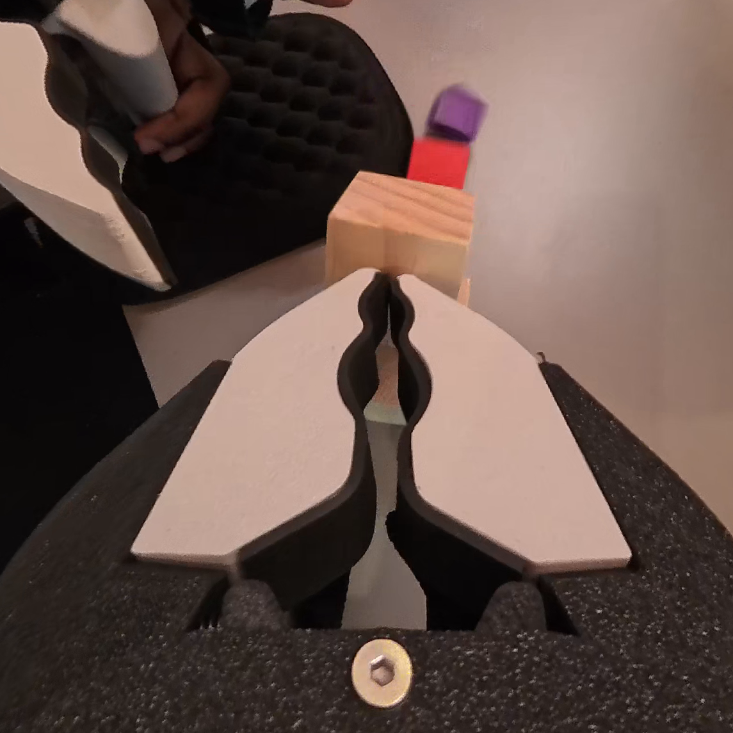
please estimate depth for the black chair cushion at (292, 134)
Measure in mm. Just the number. 241
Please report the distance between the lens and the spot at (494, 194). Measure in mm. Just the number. 247
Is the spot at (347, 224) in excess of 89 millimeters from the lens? Yes.
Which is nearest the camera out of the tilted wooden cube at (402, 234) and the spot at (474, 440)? spot at (474, 440)
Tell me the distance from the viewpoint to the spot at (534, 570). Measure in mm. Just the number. 64
